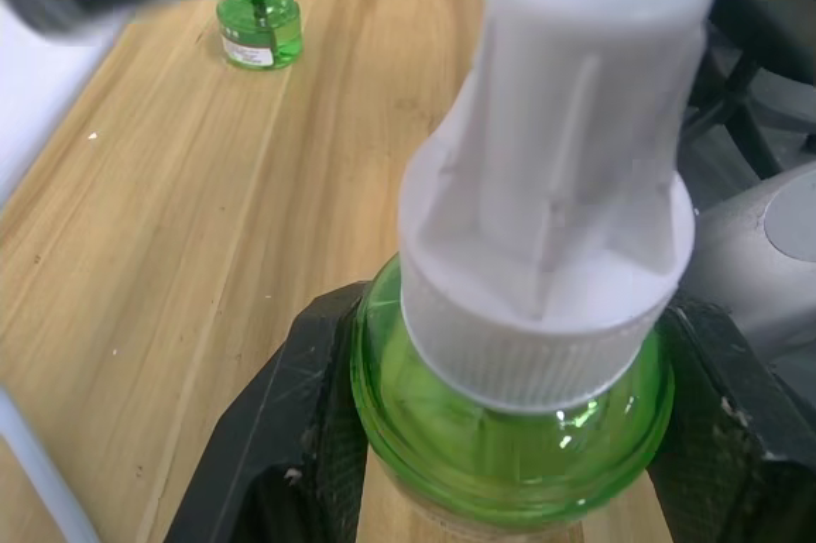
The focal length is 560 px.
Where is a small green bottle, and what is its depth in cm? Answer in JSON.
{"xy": [259, 13], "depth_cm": 28.8}
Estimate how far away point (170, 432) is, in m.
0.19
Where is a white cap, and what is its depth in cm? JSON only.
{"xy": [544, 288], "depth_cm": 5.5}
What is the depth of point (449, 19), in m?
0.36
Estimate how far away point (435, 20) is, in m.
0.36
